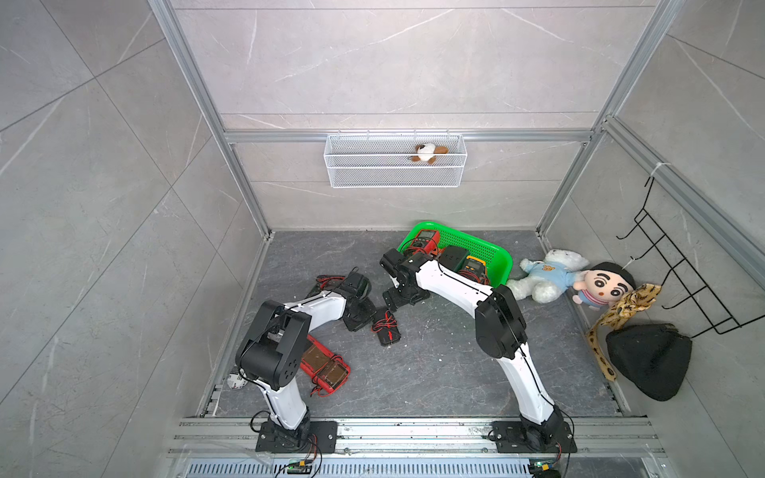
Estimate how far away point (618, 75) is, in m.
0.815
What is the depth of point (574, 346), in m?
0.913
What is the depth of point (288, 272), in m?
1.097
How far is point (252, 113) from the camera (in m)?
0.899
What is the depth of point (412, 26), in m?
0.720
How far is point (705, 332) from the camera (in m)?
0.613
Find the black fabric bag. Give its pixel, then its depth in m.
(656, 357), 0.671 m
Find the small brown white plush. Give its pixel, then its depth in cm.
(424, 152), 89.0 cm
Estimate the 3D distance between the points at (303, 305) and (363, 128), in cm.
62.5
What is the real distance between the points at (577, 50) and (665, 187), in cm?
42.0
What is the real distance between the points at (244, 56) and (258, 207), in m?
0.532
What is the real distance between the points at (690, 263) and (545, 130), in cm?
53.3
